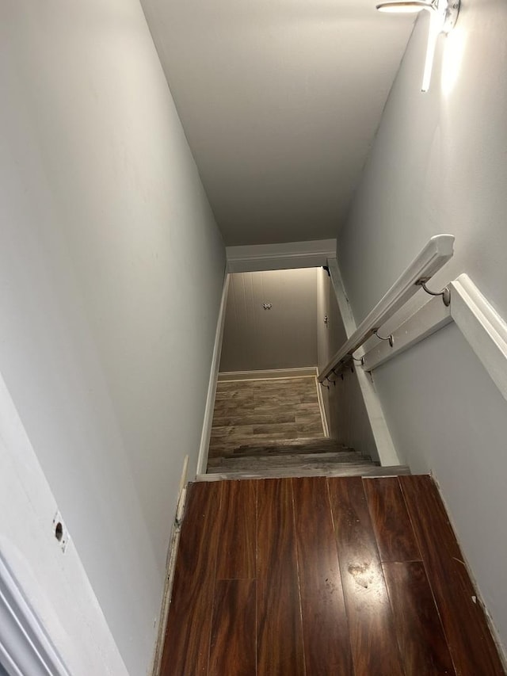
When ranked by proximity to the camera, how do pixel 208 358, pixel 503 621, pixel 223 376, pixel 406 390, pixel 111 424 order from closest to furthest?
pixel 111 424, pixel 503 621, pixel 406 390, pixel 208 358, pixel 223 376

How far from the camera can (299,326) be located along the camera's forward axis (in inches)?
213

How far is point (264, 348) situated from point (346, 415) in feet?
8.46

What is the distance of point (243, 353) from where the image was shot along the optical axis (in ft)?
18.8

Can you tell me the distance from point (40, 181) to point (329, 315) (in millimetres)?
3588

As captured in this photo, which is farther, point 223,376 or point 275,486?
point 223,376

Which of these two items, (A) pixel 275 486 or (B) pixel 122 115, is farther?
(A) pixel 275 486

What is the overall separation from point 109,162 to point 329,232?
266 centimetres

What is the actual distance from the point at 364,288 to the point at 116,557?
86.3 inches

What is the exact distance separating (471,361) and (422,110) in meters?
0.96

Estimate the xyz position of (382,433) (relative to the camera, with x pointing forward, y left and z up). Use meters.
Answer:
(2.13, -0.73, -0.54)

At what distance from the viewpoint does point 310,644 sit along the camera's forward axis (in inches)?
44.2

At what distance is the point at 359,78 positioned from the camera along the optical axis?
1.66m

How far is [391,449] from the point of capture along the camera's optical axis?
2.03 meters

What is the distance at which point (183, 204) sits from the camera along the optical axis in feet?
6.16

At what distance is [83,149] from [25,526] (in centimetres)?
75

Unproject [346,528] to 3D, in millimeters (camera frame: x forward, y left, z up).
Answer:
(1419, -353, -724)

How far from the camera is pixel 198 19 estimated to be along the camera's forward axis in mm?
1323

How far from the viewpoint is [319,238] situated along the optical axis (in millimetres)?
3506

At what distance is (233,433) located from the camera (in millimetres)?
4496

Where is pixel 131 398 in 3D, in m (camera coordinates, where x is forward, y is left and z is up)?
(1.02, 0.33, -0.16)

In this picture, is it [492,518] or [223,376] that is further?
[223,376]

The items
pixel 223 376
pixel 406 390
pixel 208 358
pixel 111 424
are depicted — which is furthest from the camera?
pixel 223 376
